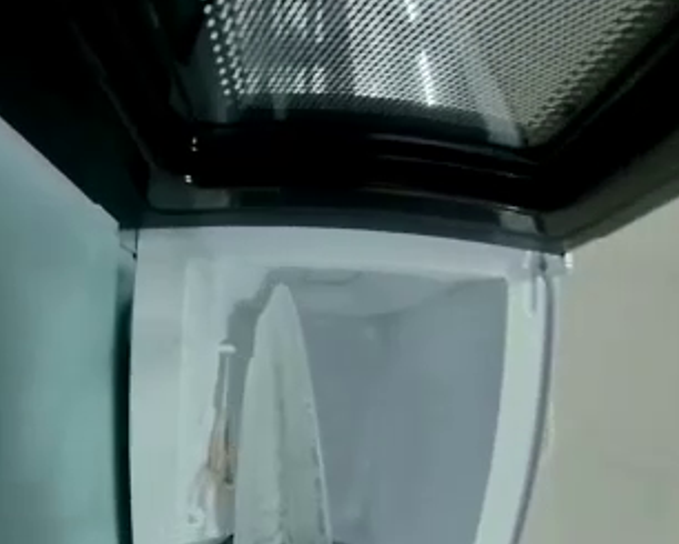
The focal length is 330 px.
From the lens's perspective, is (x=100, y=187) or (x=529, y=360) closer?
(x=100, y=187)

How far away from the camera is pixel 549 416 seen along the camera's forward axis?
0.180 meters

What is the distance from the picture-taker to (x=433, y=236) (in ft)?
0.568

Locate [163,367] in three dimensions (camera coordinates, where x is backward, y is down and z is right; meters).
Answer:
(-0.153, 0.047, -0.091)

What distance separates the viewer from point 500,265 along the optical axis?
0.189m

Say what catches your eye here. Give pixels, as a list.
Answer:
- glass turntable plate (278, 471)

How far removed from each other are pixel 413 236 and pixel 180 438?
0.540 ft

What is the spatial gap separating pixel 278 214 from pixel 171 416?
0.116m

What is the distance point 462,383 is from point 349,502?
275mm

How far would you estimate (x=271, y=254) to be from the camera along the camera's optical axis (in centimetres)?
17.6

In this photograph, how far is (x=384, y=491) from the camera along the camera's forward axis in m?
0.346

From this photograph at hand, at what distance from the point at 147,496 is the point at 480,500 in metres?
0.197

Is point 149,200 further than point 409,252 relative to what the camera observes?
No

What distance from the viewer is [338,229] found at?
0.177 metres

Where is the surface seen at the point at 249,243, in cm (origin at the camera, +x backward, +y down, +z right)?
(-17.5, -1.6, -4.6)

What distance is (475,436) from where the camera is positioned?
196 millimetres

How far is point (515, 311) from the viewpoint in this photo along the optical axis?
0.189 meters

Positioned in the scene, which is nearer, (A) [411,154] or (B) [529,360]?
(A) [411,154]
